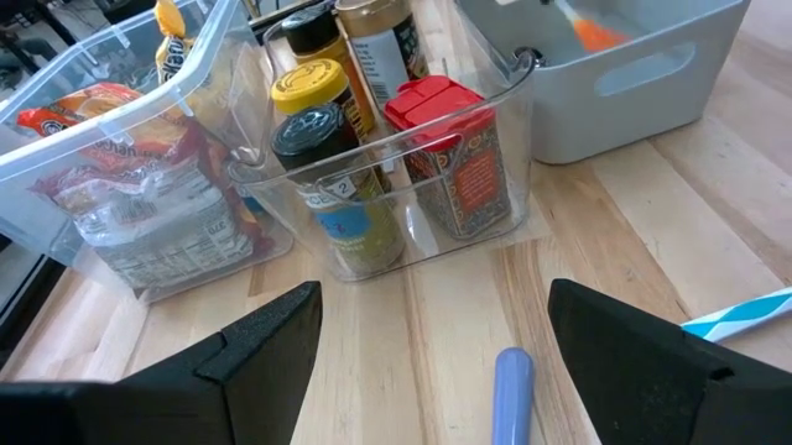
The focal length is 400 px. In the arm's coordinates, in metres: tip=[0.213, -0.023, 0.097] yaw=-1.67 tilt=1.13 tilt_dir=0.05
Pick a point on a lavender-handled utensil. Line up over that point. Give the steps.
Lavender-handled utensil: pixel (512, 394)
Where the gripper would land: (492, 421)
Error right in the picture ≈ 0.011 m
Error up in the picture ≈ 0.010 m
Picture right, in the arm's axes = (cos(yaw), sin(yaw)) = (cos(-1.67), sin(-1.67)) = (-0.099, -0.995)
Picture up, in the arm's axes = (-sin(yaw), cos(yaw)) = (0.995, -0.099)
Move = error right × picture right + error up × picture up = 0.011 × (-0.099, -0.995) + 0.010 × (0.995, -0.099) = (0.009, -0.012) m
Target = tip + move = (0.213, -0.023) + (0.009, -0.012) = (0.222, -0.035) m
Length of the move = √(0.009² + (-0.012)²) = 0.015 m
Already lined up (within 0.02 m)? 0.015 < 0.02, so yes
